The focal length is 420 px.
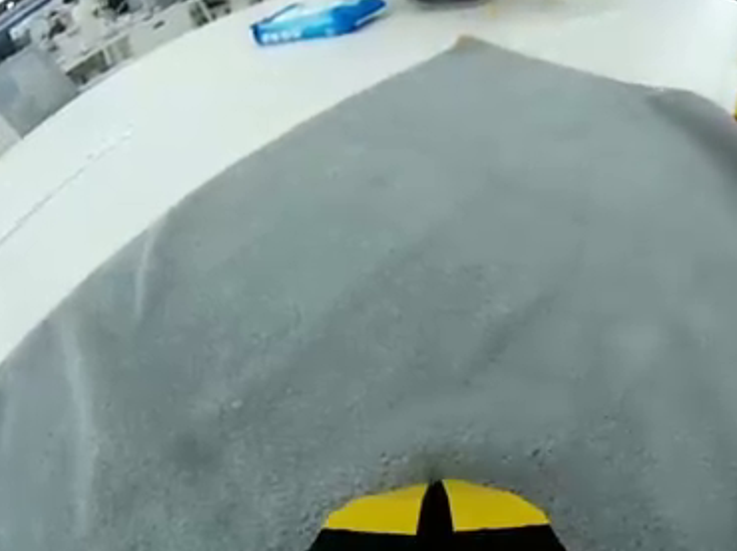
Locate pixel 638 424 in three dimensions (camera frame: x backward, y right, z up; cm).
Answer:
(-11.1, 8.7, -4.8)

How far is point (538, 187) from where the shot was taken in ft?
0.653

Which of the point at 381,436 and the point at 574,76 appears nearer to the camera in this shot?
the point at 381,436

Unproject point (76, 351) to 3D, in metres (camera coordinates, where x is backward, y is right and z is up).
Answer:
(-0.188, -0.161, -0.037)

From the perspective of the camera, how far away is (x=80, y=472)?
138 mm

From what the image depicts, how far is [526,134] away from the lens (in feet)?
0.775

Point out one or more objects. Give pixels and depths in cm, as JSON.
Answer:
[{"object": "white table", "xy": [110, 122], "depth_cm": 47.0}, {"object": "gray towel", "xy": [429, 281], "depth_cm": 17.0}, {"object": "blue packet", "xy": [319, 20], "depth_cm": 47.3}]

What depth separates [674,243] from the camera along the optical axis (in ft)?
0.517

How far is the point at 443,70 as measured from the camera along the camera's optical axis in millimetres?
330

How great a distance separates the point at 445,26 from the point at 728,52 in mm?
397

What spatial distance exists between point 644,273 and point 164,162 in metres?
0.343

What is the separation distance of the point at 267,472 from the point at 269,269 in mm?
95

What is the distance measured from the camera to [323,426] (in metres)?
0.136

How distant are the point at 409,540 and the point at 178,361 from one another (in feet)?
0.435

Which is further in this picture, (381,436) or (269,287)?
(269,287)

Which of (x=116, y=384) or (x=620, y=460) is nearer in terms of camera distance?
(x=620, y=460)

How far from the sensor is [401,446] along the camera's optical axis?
4.97 inches

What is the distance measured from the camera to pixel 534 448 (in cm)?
11.6
